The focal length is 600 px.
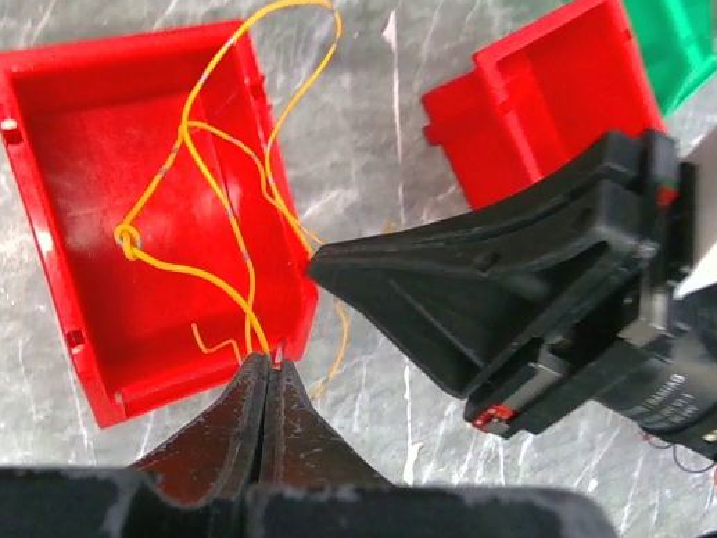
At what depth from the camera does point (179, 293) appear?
34.5 centimetres

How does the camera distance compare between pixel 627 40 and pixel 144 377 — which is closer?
pixel 144 377

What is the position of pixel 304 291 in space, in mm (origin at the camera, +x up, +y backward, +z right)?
(-12, -312, -29)

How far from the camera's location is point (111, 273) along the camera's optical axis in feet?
1.070

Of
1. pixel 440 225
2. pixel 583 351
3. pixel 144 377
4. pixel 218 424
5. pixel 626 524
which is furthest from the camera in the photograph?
pixel 626 524

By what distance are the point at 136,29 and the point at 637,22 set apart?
0.337 m

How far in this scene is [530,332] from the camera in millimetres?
198

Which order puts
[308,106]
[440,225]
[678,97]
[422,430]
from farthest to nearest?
[678,97] → [422,430] → [308,106] → [440,225]

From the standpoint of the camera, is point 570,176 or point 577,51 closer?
point 570,176

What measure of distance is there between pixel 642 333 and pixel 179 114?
0.908 ft

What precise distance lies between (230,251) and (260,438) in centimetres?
27.7

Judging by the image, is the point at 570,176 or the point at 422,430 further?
the point at 422,430

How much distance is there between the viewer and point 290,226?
0.306m

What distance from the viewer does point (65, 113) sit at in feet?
1.021

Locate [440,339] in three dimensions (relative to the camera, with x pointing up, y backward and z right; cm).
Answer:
(-2.7, -23.2, 3.1)

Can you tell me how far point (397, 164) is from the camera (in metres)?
0.415

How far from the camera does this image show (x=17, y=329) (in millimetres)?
306

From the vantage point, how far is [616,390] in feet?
0.646

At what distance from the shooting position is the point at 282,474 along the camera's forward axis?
75 mm

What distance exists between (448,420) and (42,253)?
300mm

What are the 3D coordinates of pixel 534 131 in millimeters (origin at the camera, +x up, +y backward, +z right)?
(102, -467, 130)

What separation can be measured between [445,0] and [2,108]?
0.309 metres

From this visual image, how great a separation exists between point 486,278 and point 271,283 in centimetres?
17.2
